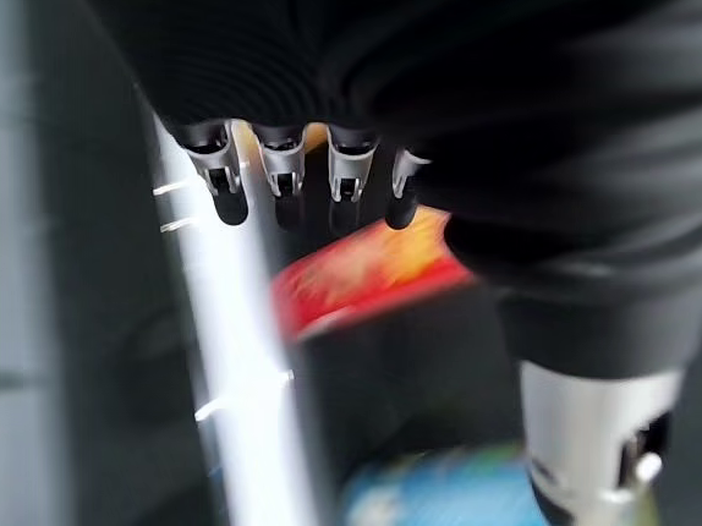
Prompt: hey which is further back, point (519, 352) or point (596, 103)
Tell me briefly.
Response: The farther one is point (519, 352).

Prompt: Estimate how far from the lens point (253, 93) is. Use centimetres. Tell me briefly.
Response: Point (253, 93) sits about 8.1 centimetres away.

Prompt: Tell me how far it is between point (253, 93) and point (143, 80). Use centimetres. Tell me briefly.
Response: I'd say 2.4 centimetres.

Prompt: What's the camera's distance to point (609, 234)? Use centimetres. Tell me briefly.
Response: That's 5.7 centimetres.

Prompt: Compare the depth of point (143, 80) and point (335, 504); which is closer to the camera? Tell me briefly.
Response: Closer: point (143, 80)

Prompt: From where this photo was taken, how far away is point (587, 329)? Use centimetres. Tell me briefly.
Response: Around 6.6 centimetres.

